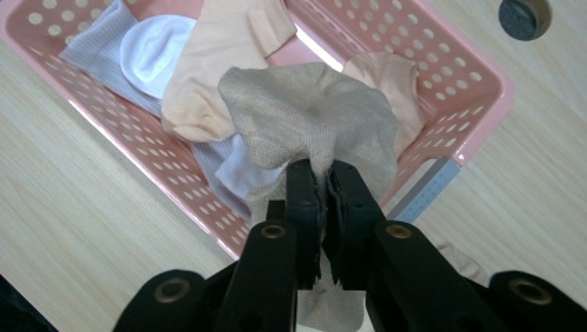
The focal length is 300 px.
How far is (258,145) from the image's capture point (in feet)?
0.398

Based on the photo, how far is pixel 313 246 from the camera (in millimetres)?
81

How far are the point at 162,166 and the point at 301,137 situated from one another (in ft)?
0.485

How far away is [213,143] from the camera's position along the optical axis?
266 mm

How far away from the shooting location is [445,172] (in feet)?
0.643

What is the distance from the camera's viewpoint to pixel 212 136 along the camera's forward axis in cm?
25.0

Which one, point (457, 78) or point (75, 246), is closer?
point (457, 78)

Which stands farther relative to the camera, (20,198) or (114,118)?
(20,198)

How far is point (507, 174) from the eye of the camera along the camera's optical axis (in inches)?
11.16

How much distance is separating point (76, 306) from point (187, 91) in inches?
9.06

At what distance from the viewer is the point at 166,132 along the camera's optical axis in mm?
257

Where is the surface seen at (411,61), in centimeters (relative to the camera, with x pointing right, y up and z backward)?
(9.8, 8.6, -24.7)

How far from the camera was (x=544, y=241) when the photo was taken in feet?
0.923

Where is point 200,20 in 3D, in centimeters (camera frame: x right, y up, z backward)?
(-8.6, 13.4, -27.6)

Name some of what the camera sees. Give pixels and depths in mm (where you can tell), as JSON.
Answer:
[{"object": "beige knit sock", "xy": [314, 115]}, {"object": "white sock", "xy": [155, 47], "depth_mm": 269}, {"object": "peach sock", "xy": [215, 62], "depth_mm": 263}, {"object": "pink perforated basket", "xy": [478, 89], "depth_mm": 217}]

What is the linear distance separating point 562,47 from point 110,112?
1.338 ft

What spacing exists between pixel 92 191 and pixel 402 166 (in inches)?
11.28

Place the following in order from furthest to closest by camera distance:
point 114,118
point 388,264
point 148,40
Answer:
point 148,40
point 114,118
point 388,264
